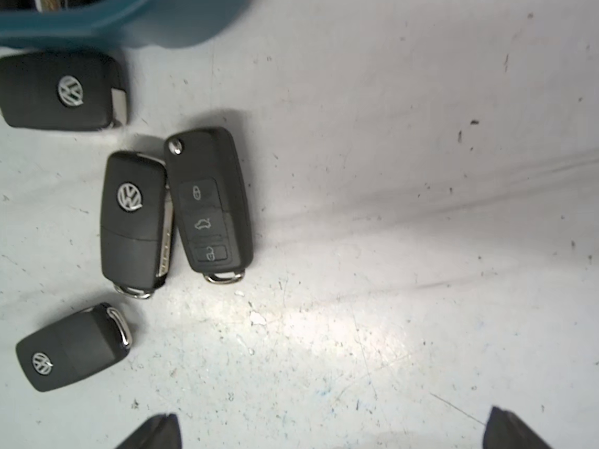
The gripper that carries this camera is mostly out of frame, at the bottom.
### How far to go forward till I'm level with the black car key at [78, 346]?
about 0.080 m

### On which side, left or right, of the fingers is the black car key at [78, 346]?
left

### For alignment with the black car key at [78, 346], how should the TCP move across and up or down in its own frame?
left 0.138 m, then down 0.047 m

